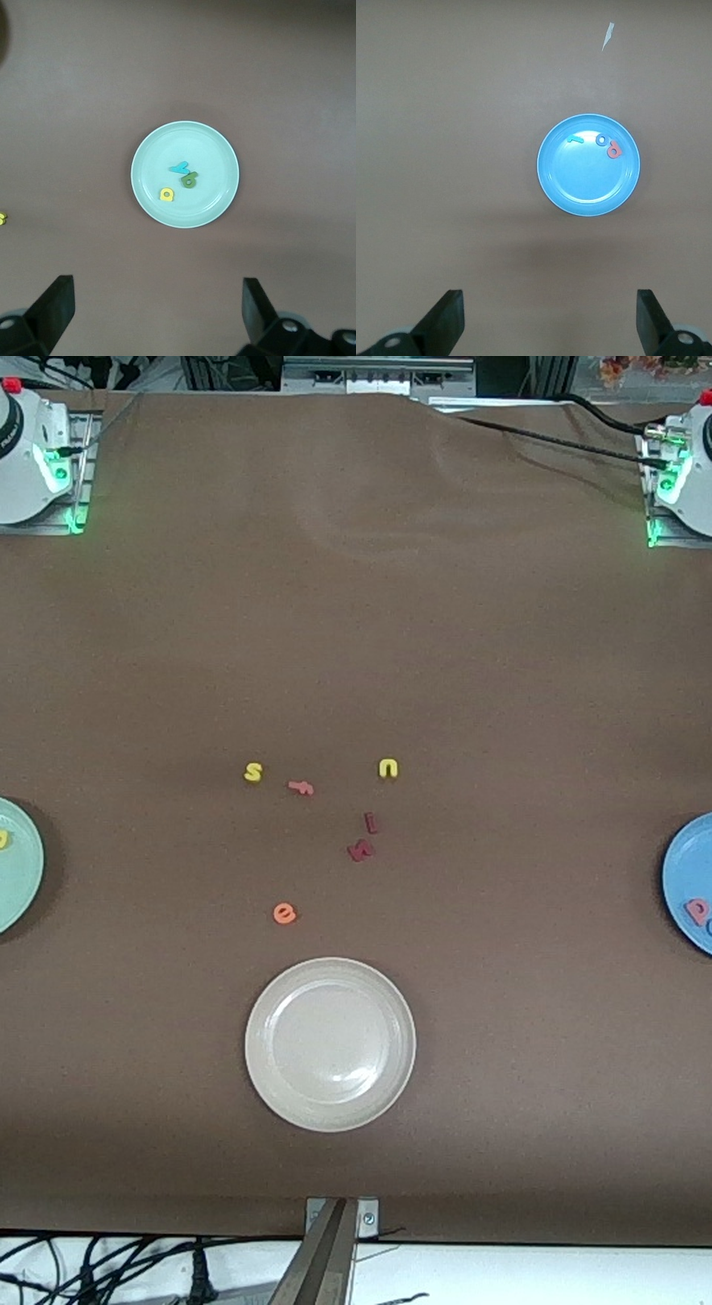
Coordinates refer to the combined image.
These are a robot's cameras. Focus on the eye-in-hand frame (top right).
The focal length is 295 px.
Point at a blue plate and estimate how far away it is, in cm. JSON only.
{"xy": [582, 182], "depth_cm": 58.3}
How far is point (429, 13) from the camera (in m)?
0.546
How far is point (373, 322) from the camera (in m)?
0.621
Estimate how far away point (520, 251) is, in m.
0.606
